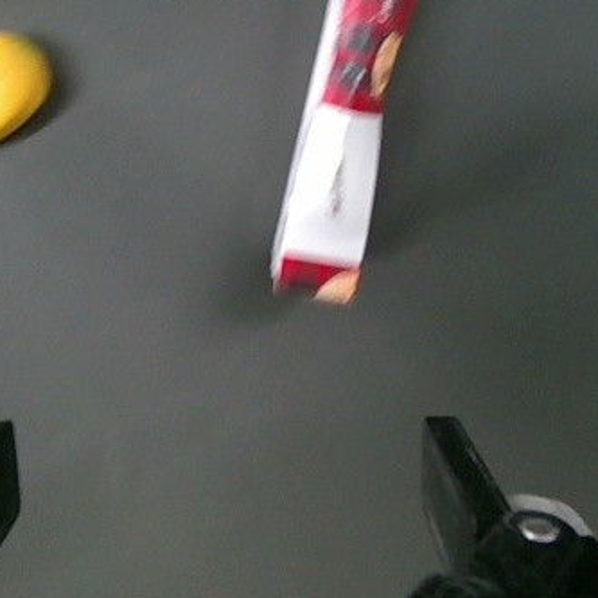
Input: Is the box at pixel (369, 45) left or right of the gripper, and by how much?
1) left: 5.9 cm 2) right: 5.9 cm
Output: 2
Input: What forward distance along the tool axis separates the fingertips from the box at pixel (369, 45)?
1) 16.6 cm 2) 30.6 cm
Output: 1
